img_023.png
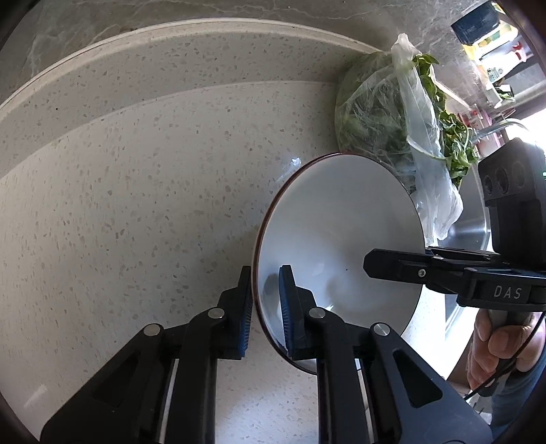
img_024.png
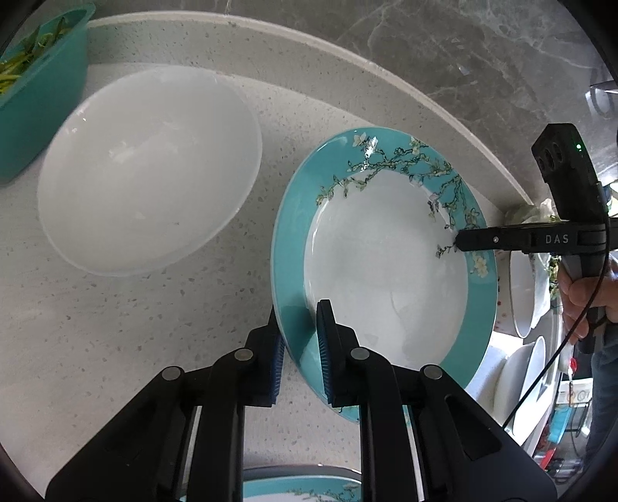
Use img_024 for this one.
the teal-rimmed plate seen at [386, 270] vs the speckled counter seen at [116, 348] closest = The speckled counter
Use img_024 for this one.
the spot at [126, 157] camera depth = 12.7cm
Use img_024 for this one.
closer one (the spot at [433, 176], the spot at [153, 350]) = The spot at [153, 350]
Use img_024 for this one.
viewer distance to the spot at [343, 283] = 14.8cm
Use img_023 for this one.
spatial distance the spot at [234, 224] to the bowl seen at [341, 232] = 8.0cm
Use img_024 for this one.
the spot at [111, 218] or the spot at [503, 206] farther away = The spot at [503, 206]
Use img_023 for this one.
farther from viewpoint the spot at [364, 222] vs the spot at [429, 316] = The spot at [429, 316]
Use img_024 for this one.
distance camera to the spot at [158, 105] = 13.0cm
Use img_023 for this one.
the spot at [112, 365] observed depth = 4.4cm
